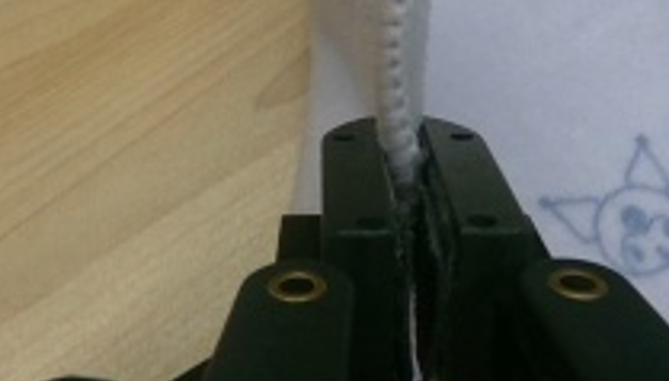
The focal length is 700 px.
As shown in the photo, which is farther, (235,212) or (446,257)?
(235,212)

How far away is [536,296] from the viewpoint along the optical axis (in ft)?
0.240

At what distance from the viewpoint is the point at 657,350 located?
0.210 feet

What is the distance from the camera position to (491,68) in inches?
5.91

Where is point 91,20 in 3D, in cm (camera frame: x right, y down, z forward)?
(-5.5, -3.8, 15.8)

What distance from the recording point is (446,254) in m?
0.085

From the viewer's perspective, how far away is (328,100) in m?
0.143

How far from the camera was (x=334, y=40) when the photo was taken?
0.476 ft

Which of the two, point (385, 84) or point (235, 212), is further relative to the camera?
point (235, 212)

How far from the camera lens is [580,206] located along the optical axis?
0.439 feet

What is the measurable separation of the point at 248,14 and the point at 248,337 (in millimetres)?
106

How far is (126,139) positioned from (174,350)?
4.6cm

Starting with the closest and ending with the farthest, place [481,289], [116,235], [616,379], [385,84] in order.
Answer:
[616,379]
[481,289]
[385,84]
[116,235]

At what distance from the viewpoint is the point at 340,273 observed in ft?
0.254

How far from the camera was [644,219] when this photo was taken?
13.1 centimetres

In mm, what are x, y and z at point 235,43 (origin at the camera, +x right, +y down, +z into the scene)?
(-22, -33, 156)

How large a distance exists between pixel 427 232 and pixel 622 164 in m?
0.061

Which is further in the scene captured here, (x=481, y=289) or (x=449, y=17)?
(x=449, y=17)

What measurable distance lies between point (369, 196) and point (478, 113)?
6.4cm

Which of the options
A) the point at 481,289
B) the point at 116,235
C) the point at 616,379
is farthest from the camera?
the point at 116,235

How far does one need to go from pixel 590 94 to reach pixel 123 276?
0.336 feet

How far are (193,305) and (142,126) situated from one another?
0.134 feet

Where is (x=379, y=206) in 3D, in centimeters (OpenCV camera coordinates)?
(0.6, 0.2, 8.7)
